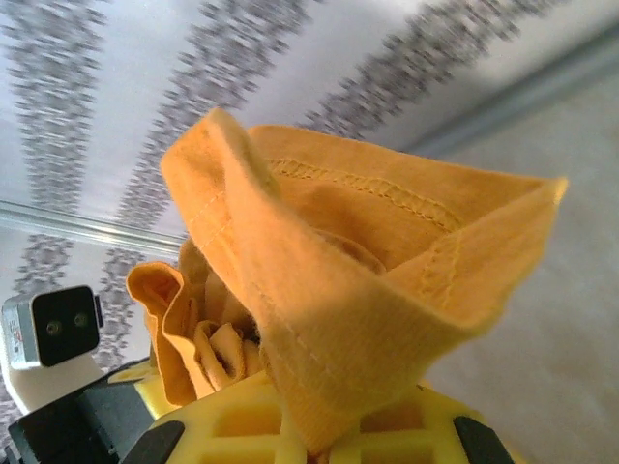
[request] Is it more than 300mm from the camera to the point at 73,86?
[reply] Yep.
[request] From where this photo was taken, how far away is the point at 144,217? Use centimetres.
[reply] 72.2cm.
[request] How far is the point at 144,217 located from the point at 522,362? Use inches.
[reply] 26.1in.
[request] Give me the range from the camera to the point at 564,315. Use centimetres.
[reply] 24.6cm.
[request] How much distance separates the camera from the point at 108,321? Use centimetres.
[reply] 74.3cm.
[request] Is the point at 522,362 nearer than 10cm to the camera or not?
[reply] Nope.
